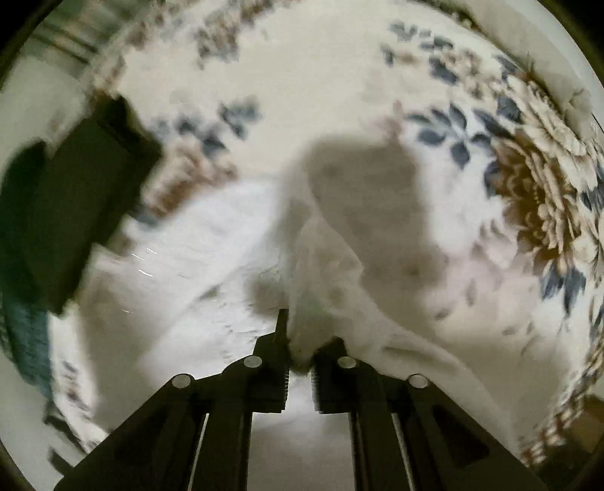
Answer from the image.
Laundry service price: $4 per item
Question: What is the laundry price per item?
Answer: The laundry price is $4 per item.

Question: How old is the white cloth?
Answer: I can't tell its age from the photo.

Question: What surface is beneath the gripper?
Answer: It is a cream fabric surface with a floral pattern.

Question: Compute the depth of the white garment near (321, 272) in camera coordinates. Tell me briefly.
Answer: Around 0.103m.

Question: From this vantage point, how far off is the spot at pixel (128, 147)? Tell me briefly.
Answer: I'd estimate 0.122m.

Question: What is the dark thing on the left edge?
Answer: It is a dark, boxy object with straight edges, but exactly what it is isn't clear.

